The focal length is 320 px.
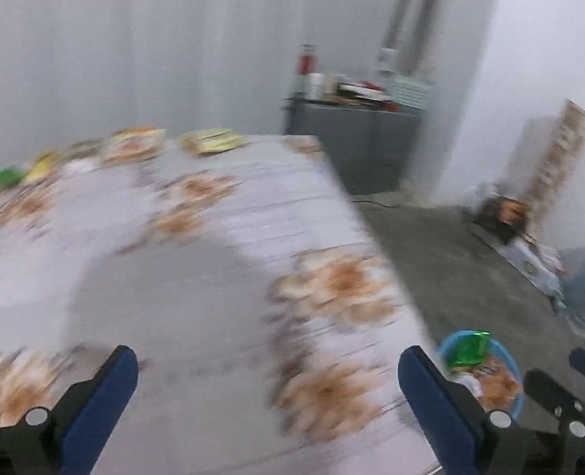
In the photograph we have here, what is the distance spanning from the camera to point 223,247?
0.351 meters

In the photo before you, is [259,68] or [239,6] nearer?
[239,6]

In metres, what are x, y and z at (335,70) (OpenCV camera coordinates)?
(0.198, -0.723, 1.258)

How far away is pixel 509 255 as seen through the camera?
122.0 cm

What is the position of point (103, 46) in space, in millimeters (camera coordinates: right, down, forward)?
(-573, -625, 758)

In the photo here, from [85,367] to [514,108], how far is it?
5.891ft

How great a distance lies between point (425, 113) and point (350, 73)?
1.244ft

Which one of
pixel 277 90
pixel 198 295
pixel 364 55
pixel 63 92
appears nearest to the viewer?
pixel 198 295

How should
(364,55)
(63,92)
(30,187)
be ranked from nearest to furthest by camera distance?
(30,187)
(63,92)
(364,55)

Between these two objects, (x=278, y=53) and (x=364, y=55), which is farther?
(x=364, y=55)

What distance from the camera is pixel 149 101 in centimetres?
95.1

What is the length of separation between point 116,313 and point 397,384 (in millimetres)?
264

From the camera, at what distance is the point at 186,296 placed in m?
0.293

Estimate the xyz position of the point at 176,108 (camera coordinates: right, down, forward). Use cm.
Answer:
(-38.9, -45.5, 100.4)

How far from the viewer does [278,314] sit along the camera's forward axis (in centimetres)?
29.3

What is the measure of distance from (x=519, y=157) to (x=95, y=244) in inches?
74.85

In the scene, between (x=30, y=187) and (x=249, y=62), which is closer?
(x=30, y=187)

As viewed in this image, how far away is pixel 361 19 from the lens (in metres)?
1.124

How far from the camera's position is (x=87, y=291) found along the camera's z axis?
0.273 metres

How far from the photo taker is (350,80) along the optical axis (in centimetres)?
124.3

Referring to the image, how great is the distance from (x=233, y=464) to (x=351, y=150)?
1.149m

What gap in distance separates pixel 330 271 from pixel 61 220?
349mm

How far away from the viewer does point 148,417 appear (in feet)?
0.650
